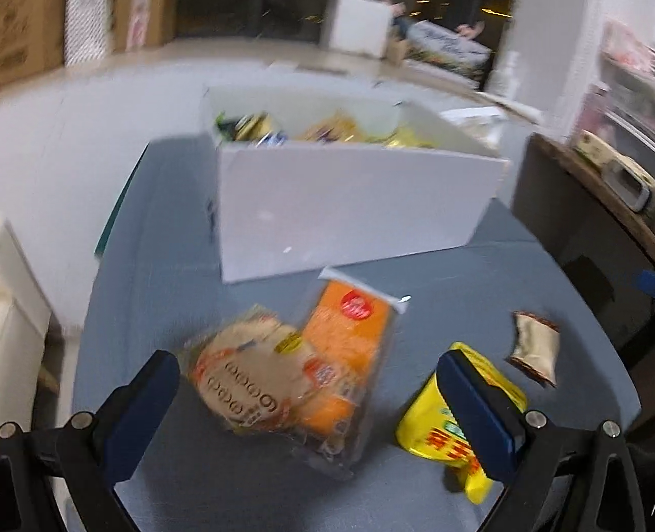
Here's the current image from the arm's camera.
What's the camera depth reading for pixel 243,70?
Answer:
40.0 cm
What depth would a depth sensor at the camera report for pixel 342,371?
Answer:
19.8 cm
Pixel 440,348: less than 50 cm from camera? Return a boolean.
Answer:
true
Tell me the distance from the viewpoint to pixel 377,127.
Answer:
42.4 cm
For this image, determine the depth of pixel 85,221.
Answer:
48.3 cm
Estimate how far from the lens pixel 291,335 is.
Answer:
19.6 cm
